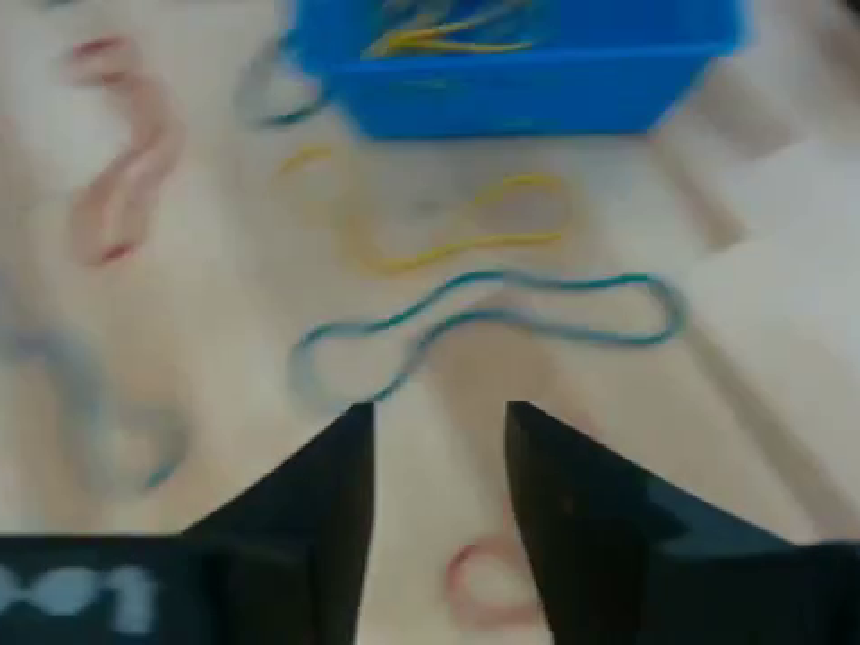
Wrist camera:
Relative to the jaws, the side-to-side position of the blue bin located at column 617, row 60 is 6.4 cm to the right.
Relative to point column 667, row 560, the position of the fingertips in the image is higher.
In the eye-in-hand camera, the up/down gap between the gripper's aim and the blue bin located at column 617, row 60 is 7.4 cm up.
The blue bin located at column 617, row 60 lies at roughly 19.1 cm from the camera.
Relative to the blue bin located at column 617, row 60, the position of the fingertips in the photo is lower.
